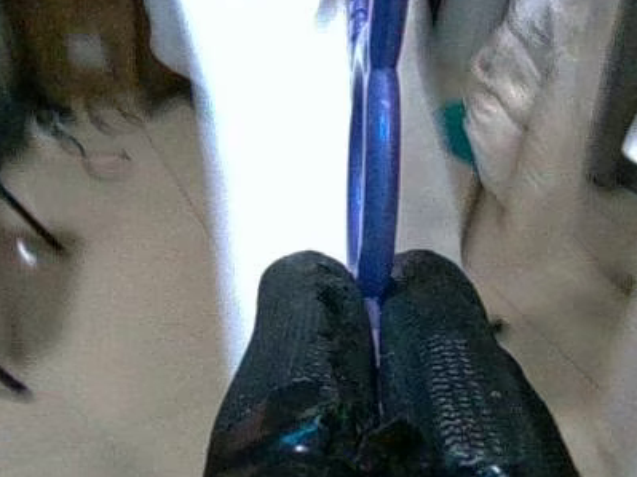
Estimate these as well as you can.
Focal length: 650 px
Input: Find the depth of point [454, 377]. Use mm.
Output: Estimated at 66 millimeters.
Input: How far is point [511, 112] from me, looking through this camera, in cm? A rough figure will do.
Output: That's 78 centimeters.
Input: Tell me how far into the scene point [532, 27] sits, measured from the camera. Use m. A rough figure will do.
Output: 0.71 meters.
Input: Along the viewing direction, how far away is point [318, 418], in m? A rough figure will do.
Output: Looks like 0.06 meters.
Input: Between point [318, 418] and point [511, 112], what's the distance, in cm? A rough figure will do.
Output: Just about 77 centimeters.
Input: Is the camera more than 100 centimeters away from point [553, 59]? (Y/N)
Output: N
